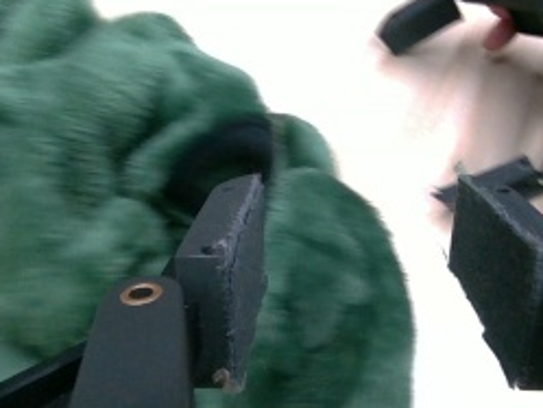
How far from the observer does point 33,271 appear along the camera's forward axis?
5.13 inches

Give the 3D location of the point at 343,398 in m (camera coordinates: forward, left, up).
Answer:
(0.138, -0.021, -0.056)

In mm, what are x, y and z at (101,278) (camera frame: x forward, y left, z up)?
(129, 44, -19)

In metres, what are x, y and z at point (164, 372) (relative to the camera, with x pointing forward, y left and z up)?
(0.055, 0.012, -0.019)

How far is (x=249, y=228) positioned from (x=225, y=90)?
7.0 cm

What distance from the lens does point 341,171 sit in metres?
0.21

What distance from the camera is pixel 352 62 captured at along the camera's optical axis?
24.4 cm

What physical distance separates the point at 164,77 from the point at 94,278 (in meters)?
0.06

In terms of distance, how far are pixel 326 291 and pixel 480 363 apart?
0.271 feet

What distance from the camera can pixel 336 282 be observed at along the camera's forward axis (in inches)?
5.59

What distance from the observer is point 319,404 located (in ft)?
0.45

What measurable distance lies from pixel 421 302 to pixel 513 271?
4.58 inches

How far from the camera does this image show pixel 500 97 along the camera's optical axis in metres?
0.24

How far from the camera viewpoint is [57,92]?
141 mm

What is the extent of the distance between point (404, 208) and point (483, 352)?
6.6cm

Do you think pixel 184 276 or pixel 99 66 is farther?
pixel 99 66

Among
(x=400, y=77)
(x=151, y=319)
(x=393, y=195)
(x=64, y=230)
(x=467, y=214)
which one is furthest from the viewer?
(x=400, y=77)

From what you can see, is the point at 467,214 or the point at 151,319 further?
the point at 467,214

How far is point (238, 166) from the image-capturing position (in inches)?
5.44

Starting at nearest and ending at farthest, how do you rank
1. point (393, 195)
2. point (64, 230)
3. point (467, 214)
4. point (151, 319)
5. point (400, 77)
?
point (151, 319) → point (467, 214) → point (64, 230) → point (393, 195) → point (400, 77)

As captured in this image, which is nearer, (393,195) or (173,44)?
(173,44)

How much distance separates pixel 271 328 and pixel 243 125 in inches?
2.36

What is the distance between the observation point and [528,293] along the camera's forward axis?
71mm
